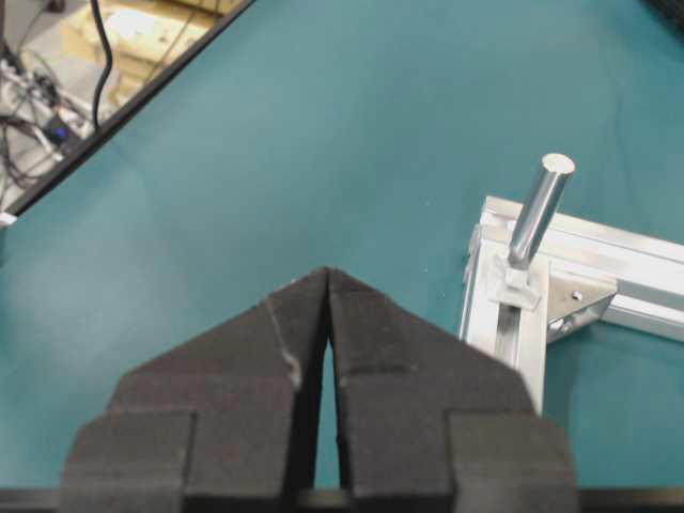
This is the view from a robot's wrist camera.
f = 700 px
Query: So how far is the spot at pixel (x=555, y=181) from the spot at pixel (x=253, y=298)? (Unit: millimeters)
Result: 130 mm
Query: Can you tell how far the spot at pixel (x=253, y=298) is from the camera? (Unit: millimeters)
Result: 294 mm
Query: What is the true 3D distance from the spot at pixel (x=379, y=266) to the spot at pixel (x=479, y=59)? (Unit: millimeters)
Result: 200 mm
